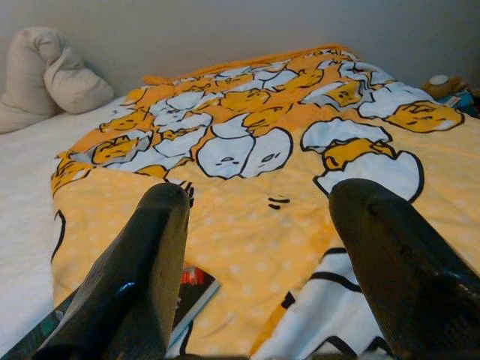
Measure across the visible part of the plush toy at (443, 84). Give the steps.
True size ≈ 7.1 cm
Edges: (441, 75), (447, 95)
Size in pixels = √((447 − 441)² + (95 − 75)²) = 21 px
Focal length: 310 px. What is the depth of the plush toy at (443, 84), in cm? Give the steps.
Distance from the camera = focal length × true size ÷ size in pixels = 310 × 7.1 ÷ 21 = 104.8 cm
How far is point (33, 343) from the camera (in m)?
0.296
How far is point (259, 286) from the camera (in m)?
0.286
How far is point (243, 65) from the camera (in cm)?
107.3
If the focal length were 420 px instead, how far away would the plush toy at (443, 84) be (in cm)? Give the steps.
Distance from the camera = focal length × true size ÷ size in pixels = 420 × 7.1 ÷ 21 = 142.0 cm
